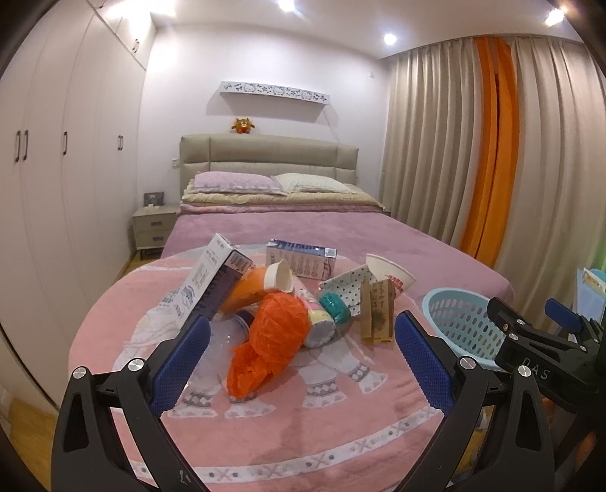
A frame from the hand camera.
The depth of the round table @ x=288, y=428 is 18.3 cm.
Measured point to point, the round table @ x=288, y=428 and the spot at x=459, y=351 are 28.8 cm apart.
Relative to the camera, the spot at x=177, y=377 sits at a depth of 7.5 cm.
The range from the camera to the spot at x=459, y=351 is 28.8 cm.
